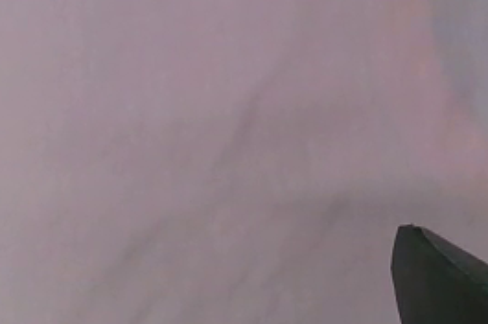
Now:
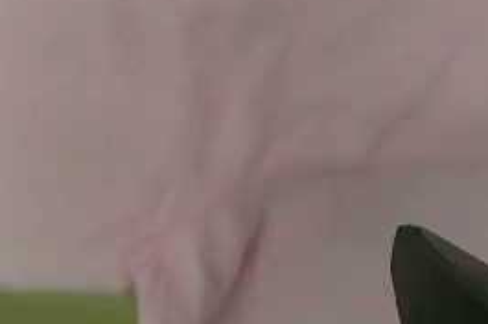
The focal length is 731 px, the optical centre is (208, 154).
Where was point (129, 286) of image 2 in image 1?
out of view
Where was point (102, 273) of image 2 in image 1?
out of view
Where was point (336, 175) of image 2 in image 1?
out of view
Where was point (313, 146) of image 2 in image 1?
out of view
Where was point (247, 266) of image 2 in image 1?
out of view
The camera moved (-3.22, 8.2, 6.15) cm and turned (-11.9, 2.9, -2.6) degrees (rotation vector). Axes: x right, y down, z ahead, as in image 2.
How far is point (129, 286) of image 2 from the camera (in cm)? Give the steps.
Same point in image 1: out of view, so can't triangulate
Depth ≈ 26.9 cm
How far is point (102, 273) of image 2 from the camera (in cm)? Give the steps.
Same point in image 1: out of view, so can't triangulate
Depth ≈ 27.1 cm
